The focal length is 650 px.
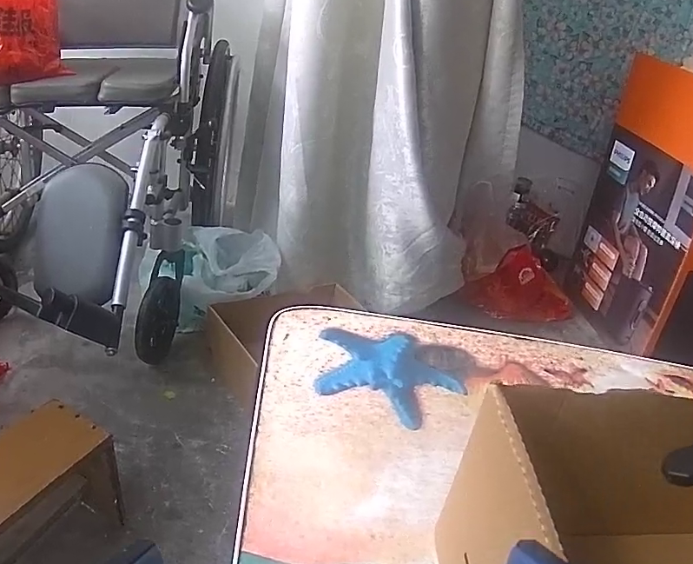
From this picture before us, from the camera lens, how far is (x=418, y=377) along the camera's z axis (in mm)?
502

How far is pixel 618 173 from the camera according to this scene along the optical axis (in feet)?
5.286

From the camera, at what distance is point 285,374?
479mm

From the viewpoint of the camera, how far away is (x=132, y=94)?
1125 mm

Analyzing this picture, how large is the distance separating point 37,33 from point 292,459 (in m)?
1.072

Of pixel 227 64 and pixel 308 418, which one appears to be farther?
pixel 227 64

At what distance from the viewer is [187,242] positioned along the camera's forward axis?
1.386 metres

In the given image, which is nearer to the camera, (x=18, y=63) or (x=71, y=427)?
(x=71, y=427)

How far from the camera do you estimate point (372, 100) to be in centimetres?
128.0

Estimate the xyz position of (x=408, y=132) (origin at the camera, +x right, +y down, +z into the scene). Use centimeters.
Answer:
(11.9, -29.1, 122.4)

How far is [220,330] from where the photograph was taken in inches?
48.26

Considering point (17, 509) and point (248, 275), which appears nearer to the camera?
point (17, 509)

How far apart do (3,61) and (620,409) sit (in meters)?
1.165

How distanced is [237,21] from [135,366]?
3.121 feet

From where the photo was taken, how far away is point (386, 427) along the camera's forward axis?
1.456ft

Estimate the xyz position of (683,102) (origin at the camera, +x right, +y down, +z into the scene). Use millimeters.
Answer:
(787, -452, 1342)

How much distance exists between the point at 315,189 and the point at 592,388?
88.3 cm

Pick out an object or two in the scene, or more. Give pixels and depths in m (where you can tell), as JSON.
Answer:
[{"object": "open cardboard box", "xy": [512, 502], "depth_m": 0.261}, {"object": "wheelchair", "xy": [104, 68]}, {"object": "beach-print cover", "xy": [356, 467], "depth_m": 0.403}, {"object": "small wooden stool", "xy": [17, 494], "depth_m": 0.673}]
